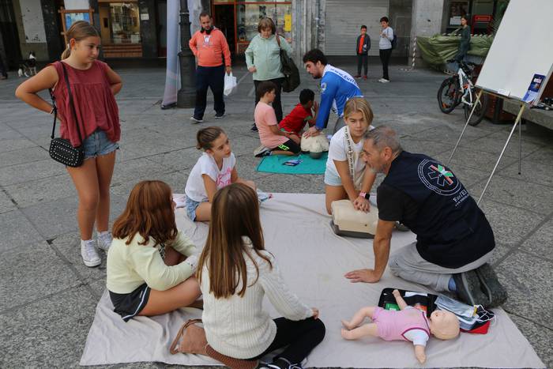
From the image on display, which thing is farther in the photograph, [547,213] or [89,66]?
[547,213]

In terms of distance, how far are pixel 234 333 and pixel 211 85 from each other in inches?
253

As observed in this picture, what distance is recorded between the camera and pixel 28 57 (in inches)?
738

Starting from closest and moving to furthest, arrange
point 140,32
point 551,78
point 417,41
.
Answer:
point 551,78 → point 417,41 → point 140,32

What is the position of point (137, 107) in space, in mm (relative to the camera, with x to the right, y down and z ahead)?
(-3008, -1653, 9812)

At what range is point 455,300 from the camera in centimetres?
274

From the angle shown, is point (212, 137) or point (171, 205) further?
point (212, 137)

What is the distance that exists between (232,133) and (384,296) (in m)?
5.02

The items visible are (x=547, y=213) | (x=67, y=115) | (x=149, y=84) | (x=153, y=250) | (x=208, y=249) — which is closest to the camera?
(x=208, y=249)

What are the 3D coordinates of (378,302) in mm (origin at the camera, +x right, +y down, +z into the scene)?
(648, 751, 2902)

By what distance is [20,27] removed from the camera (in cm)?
1848

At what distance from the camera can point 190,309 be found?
2852 mm

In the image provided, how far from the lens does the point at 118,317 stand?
280 cm

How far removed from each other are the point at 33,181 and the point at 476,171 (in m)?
5.28

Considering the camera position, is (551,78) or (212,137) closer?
(212,137)

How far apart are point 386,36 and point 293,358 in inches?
482

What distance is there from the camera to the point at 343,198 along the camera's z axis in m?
4.27

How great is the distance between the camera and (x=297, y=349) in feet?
7.74

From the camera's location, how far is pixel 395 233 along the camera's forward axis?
12.8ft

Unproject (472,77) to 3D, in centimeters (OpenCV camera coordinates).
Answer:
(375, -204, 869)

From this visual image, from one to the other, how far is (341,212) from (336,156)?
0.52 meters

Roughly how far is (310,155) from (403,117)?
3.25 meters

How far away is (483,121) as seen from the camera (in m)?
8.25
